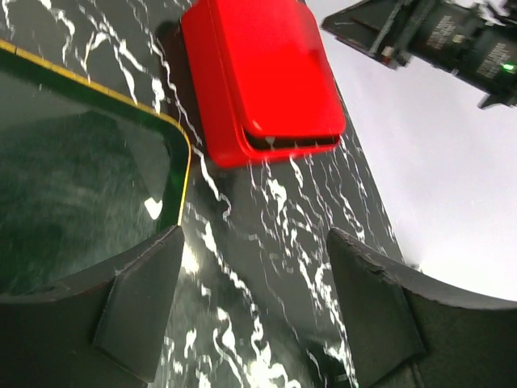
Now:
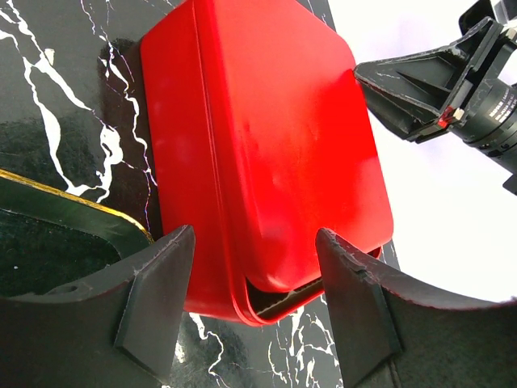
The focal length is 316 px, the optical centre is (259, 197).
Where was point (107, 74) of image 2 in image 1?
[151, 51]
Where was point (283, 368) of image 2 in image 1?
[273, 230]
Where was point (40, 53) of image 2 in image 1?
[120, 43]
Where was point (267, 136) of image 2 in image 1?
[239, 74]
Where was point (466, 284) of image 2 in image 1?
[434, 196]
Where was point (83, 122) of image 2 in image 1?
[143, 77]
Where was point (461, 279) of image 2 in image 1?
[430, 192]
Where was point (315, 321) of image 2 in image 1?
[296, 207]
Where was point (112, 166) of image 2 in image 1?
[159, 100]
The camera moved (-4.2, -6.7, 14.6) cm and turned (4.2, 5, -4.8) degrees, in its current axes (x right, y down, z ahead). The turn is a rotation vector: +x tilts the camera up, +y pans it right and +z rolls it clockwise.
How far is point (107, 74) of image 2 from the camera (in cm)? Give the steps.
In image 1: (151, 51)
Lens distortion: small
Corrected for the turn = (151, 51) rotated by (-4.2, -5, 4.8) degrees = (135, 65)
Parallax in x = 135 - 107 = 28 px
Pixels from centre = 135 - 259 = -124 px
Depth = (focal length · move right - pixels from centre · move ahead) / parallax = (316 · (-4.2) - (-124) · 14.6) / 28 = (-1327.2 - (-1810.4)) / 28 = 483.2 / 28 = 17.3 cm
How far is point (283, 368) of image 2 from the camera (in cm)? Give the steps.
In image 1: (273, 230)
Lens distortion: small
Corrected for the turn = (273, 230) rotated by (-4.2, -5, 4.8) degrees = (242, 254)
Parallax in y = 254 - 368 = -114 px
Pixels from centre = 254 - 197 = 57 px
Depth = (focal length · move down - pixels from centre · move ahead) / parallax = (316 · (-6.7) - 57 · 14.6) / (-114) = (-2117.2 - 832.2) / (-114) = -2949.4 / (-114) = 25.9 cm
